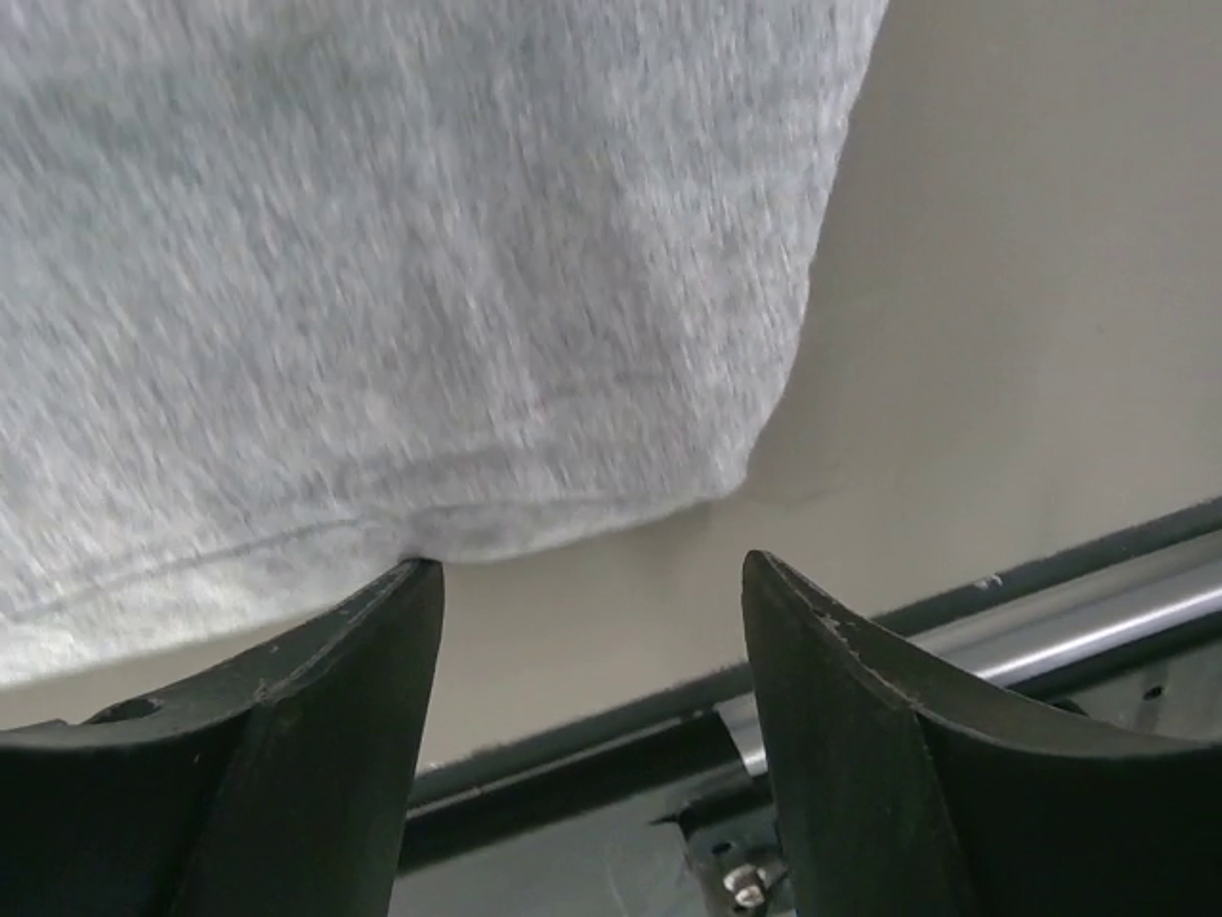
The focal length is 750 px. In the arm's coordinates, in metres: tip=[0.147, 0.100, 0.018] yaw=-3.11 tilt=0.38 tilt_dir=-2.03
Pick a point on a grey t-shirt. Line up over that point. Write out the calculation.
Grey t-shirt: at (375, 281)
Going straight down, the gripper lands at: (583, 534)
Gap right in the image ~ -0.034 m
Gap up in the image ~ 0.058 m
Image right, in the arm's axes = (cos(yaw), sin(yaw)) = (cos(-3.11), sin(-3.11)) = (-1.000, -0.032)
Image up, in the arm's axes = (-sin(yaw), cos(yaw)) = (0.032, -1.000)
Move = gap right * image right + gap up * image up = -0.034 * (-1.000, -0.032) + 0.058 * (0.032, -1.000) = (0.036, -0.057) m
Target = tip + move = (0.147, 0.100) + (0.036, -0.057) = (0.183, 0.043) m
Length of the move = sqrt(0.036**2 + (-0.057)**2) = 0.067 m
Lined up before moving (within 0.02 m)? 0.067 >= 0.02, so no
